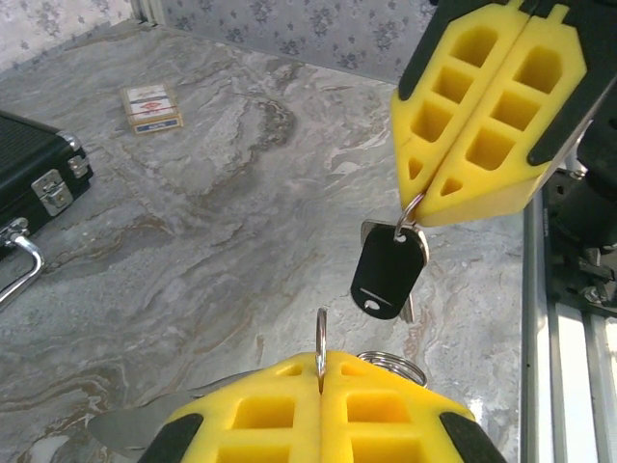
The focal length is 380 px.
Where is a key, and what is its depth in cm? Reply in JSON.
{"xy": [390, 264], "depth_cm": 12.8}
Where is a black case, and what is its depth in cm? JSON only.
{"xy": [45, 173], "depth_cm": 33.2}
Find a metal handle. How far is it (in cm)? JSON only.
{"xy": [13, 233], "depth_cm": 31.3}
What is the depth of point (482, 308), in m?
0.33
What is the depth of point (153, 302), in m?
0.31
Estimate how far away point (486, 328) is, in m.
0.32
